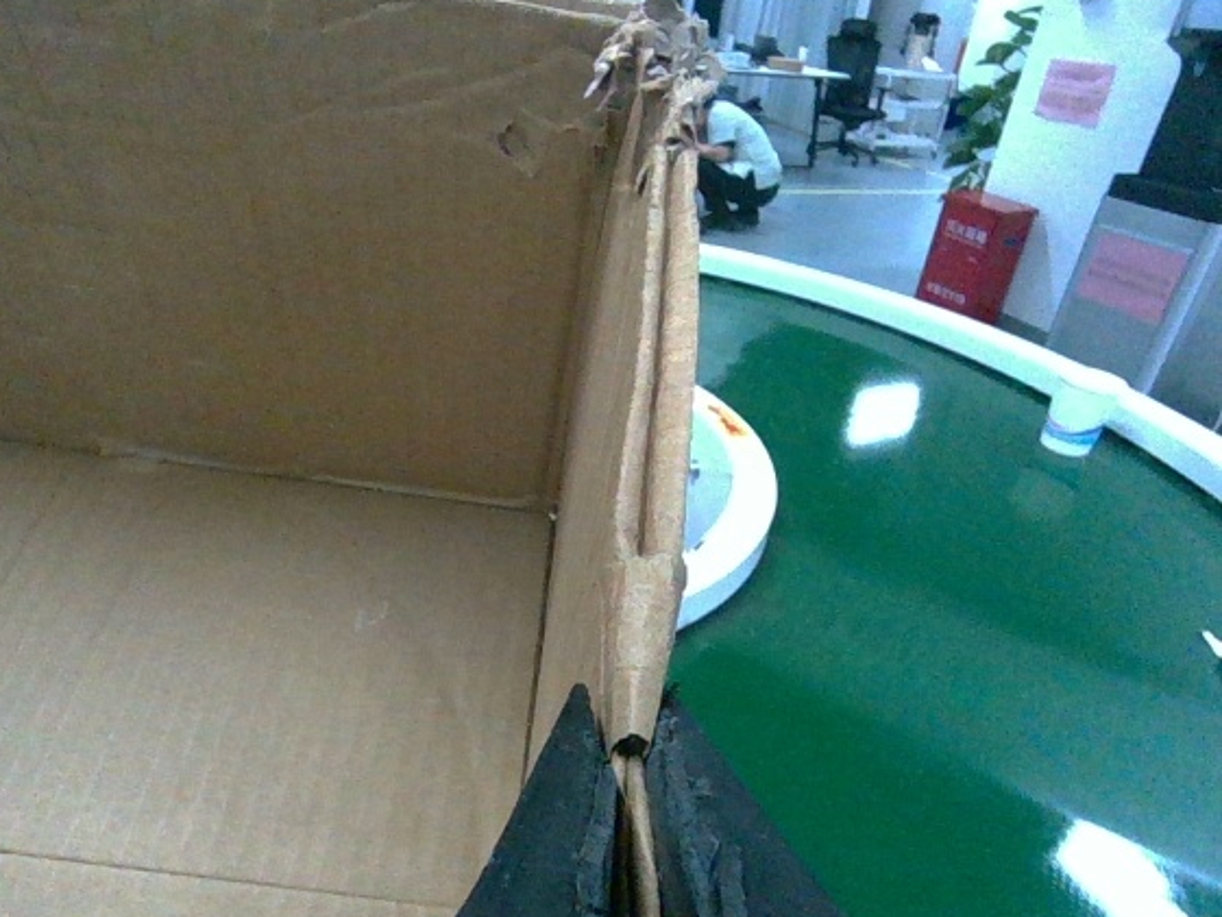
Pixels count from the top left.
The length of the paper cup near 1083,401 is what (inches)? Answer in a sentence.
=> Physically, the paper cup near 1083,401 is about 4.0 inches in length.
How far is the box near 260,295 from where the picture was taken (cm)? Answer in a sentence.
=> The box near 260,295 has a depth from the camera of 27.1 centimeters.
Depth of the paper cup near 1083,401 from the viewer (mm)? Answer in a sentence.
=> The paper cup near 1083,401 appears at a camera distance of 942 millimeters.
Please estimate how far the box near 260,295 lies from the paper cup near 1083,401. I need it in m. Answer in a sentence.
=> The Euclidean distance from the box near 260,295 to the paper cup near 1083,401 measures 0.955 meters.
